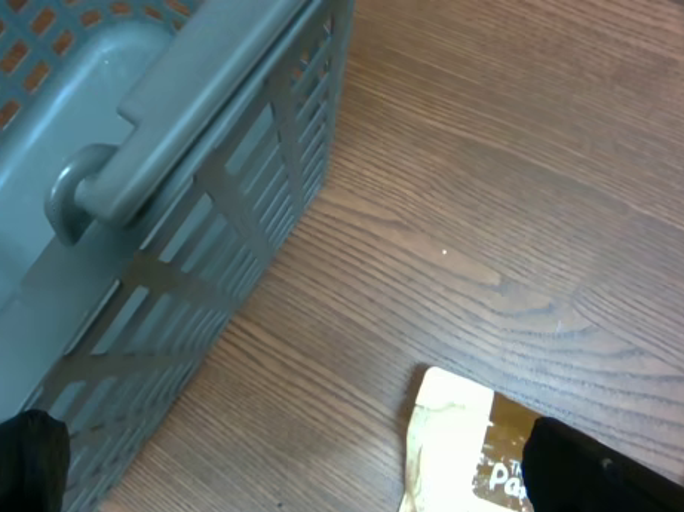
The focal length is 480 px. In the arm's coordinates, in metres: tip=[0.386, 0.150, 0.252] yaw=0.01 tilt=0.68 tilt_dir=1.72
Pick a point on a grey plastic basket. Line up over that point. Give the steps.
Grey plastic basket: at (91, 244)
Where the gripper would land: (327, 392)
Error right in the image ≈ -0.050 m
Error up in the image ≈ 0.043 m
Image right, in the arm's axes = (cos(yaw), sin(yaw)) = (cos(0.01), sin(0.01)) = (1.000, 0.010)
Image up, in the arm's axes = (-sin(yaw), cos(yaw)) = (-0.010, 1.000)
Move = error right · image right + error up · image up = -0.050 · (1.000, 0.010) + 0.043 · (-0.010, 1.000) = (-0.050, 0.042) m
Target = tip + move = (0.386, 0.150) + (-0.050, 0.042) = (0.336, 0.192) m
Distance to move = √((-0.050)² + 0.042²) = 0.065 m
Lined up to begin with (within 0.02 m)? 0.065 ≥ 0.02, so no
